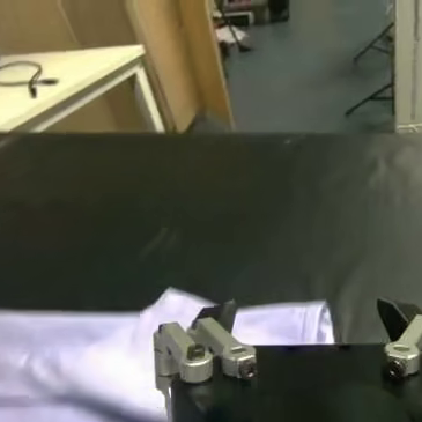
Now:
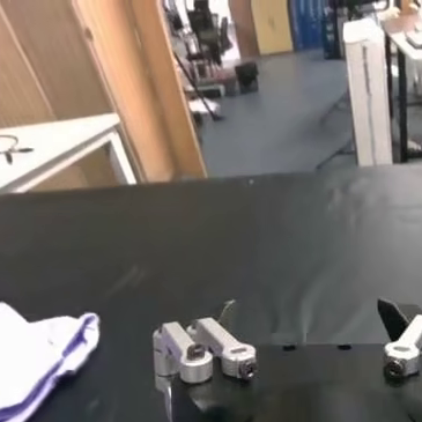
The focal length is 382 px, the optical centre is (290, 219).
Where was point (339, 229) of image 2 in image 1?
[382, 209]
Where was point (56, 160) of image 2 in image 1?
[80, 94]
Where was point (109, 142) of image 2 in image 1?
[134, 76]
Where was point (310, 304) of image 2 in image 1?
[348, 297]
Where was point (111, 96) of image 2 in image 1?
[135, 21]
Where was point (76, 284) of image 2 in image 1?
[103, 246]
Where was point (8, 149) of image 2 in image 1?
[31, 79]
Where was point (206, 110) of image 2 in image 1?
[233, 39]
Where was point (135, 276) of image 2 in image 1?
[163, 243]
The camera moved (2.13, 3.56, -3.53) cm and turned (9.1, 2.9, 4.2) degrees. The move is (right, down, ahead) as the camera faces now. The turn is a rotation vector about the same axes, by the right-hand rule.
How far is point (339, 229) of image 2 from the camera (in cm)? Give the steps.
Match in image 1: (382, 209)
Lens distortion: small
With the camera's turn undone = (382, 209) rotated by (-9.1, -2.9, -4.2) degrees = (364, 264)
Shift in y = 264 − 229 = 35 px
Pixels from centre = 264 − 219 = 45 px
Depth = (focal length × move down − pixels from centre × move ahead) / shift = (382 × 3.56 − 45 × (-3.53)) / 35 = (1359.92 − (-158.85)) / 35 = 1518.77 / 35 = 43.4 cm
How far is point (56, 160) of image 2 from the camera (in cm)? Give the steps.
Match in image 1: (80, 94)
Lens distortion: small
With the camera's turn undone = (80, 94) rotated by (-9.1, -2.9, -4.2) degrees = (56, 172)
Shift in y = 172 − 160 = 12 px
Pixels from centre = 172 − 219 = -47 px
Depth = (focal length × move down − pixels from centre × move ahead) / shift = (382 × 3.56 − (-47) × (-3.53)) / 12 = (1359.92 − 165.91) / 12 = 1194.01 / 12 = 99.5 cm
